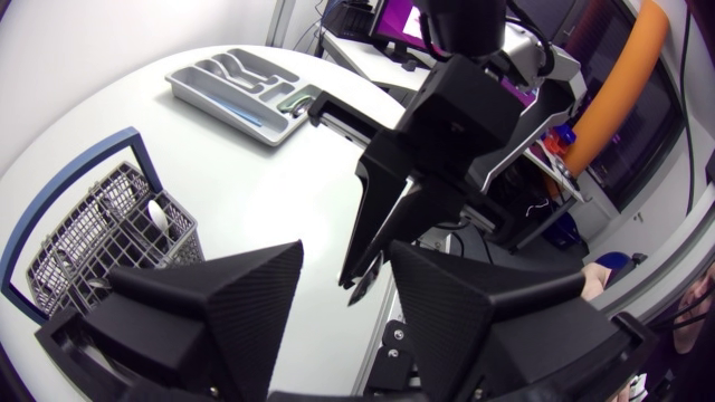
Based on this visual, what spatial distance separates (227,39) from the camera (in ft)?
2.95

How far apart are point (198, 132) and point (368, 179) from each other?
464mm

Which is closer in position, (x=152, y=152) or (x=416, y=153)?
(x=416, y=153)

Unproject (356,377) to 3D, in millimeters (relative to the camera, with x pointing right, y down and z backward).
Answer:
(13, 266, -268)

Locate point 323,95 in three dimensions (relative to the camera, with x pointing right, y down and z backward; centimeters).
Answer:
(-1.6, -5.7, -16.1)

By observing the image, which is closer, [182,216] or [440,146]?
[440,146]

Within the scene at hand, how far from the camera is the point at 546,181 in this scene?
4.616 feet

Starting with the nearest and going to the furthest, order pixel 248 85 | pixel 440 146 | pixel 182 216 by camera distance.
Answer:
1. pixel 440 146
2. pixel 182 216
3. pixel 248 85

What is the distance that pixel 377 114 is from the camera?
0.75 metres

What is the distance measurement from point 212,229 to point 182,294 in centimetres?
36.0

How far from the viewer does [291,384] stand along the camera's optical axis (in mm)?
238

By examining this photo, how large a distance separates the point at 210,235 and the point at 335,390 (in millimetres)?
285

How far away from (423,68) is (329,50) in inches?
22.85

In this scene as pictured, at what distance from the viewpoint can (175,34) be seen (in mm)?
618

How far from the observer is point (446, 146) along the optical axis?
142mm

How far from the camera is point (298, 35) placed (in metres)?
1.43

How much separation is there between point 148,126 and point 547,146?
86.81 inches

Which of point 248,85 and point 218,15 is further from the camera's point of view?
point 218,15

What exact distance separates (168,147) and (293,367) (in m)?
0.44

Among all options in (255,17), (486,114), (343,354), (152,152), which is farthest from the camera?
(255,17)

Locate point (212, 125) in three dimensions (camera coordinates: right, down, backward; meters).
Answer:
(-0.292, -0.123, -0.487)

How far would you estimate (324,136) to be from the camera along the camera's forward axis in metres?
0.58

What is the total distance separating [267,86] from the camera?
0.57 m
